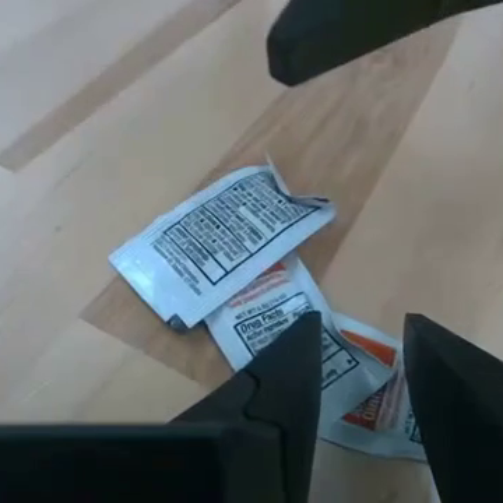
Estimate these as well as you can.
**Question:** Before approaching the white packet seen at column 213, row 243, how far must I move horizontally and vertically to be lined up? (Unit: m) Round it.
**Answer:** 0.04m to the left; 0.02m up.

